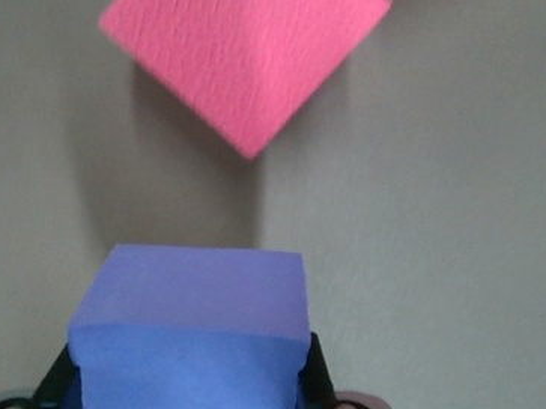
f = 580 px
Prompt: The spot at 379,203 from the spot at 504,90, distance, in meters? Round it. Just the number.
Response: 0.07

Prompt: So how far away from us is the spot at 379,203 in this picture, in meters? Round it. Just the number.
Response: 0.24

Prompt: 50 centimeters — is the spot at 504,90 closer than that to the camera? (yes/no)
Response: yes

